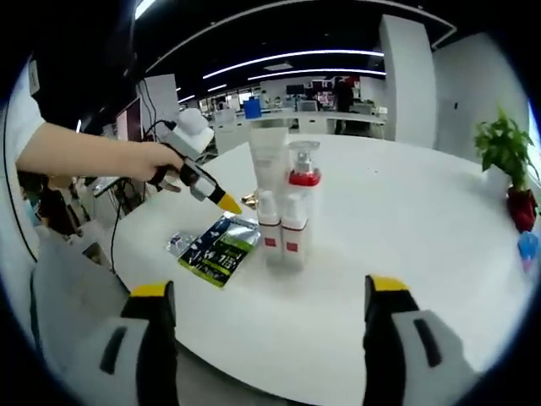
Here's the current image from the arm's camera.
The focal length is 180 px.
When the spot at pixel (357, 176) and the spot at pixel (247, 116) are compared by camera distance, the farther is the spot at pixel (247, 116).
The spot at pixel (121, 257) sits 11 inches from the camera.
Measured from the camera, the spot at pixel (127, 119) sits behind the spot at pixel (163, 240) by 7 inches.
